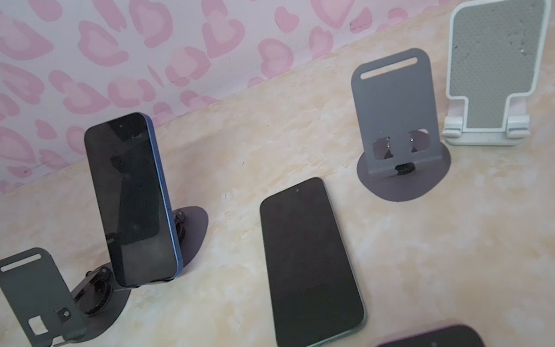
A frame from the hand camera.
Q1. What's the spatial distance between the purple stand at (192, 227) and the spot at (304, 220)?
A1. Looks like 0.139 metres.

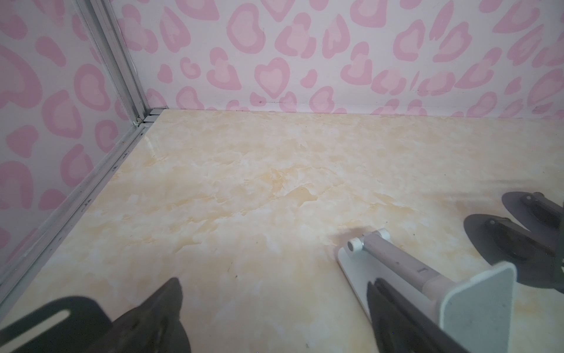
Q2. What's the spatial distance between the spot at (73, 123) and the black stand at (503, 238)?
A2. Looks like 0.600 metres.

